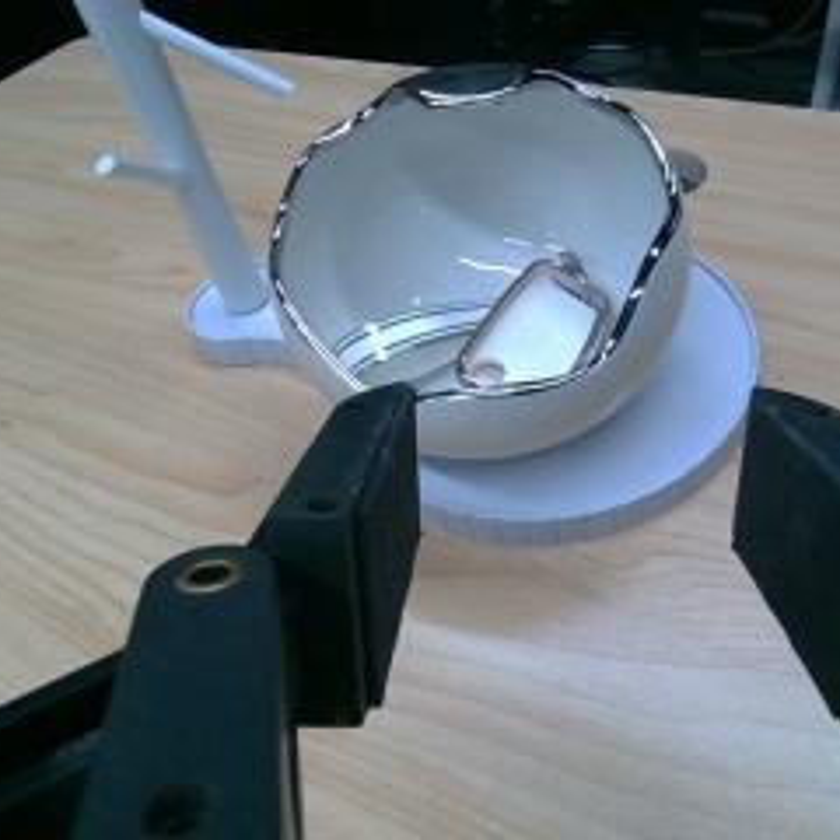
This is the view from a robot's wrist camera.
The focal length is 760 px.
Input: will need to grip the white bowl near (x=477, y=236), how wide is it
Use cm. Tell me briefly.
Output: The white bowl near (x=477, y=236) measures 13.0cm across.
